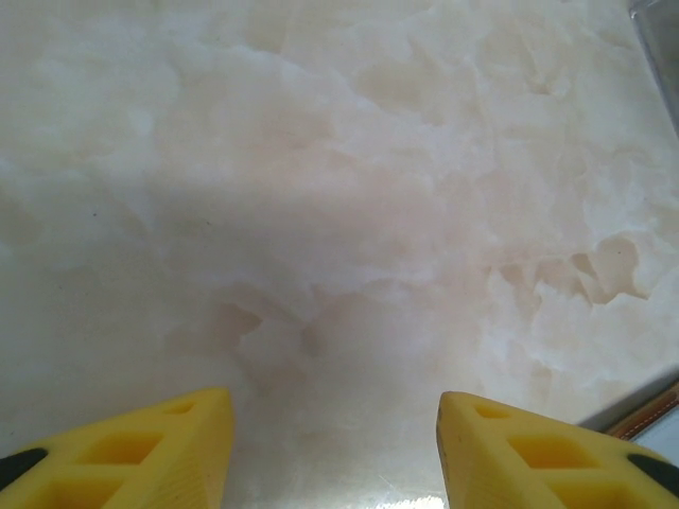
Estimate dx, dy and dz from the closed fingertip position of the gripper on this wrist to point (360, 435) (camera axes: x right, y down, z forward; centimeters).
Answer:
(0.7, 1.6, 2.5)

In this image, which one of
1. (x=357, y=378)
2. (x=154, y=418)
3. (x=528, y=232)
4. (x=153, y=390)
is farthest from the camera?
(x=528, y=232)

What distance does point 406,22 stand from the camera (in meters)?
0.142

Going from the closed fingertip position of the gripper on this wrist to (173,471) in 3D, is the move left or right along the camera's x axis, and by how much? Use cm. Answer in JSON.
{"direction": "left", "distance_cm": 2.5}

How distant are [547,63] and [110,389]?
0.191m

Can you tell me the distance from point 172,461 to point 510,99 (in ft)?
0.524

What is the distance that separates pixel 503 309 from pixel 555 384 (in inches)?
1.39

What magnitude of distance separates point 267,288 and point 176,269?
2.4 centimetres

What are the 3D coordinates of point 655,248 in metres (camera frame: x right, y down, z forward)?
(0.141, -0.004, 0.180)

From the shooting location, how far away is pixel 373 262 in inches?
4.98

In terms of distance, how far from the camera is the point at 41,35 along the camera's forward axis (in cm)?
10.0

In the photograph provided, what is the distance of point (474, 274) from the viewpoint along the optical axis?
0.461 feet

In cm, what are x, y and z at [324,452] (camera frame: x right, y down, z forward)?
(-0.2, 5.3, 11.4)

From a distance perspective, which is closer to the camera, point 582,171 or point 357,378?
point 357,378

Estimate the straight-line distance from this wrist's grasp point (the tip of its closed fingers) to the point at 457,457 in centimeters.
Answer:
2.7

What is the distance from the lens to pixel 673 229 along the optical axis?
18.6 cm

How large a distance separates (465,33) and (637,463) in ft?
0.476

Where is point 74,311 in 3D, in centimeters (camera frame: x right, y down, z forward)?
(-6.0, 1.2, 9.6)

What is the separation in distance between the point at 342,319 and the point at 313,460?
1.53 inches

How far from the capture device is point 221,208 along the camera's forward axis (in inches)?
4.38

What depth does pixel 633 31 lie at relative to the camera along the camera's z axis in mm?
192

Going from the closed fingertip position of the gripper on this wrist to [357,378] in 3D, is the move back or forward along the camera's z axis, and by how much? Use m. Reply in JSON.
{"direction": "forward", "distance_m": 0.026}

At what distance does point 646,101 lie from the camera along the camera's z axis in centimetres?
19.0

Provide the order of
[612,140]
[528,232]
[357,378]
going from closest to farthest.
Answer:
[357,378], [528,232], [612,140]

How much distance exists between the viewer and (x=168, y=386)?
0.101 m

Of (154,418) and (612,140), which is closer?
(154,418)
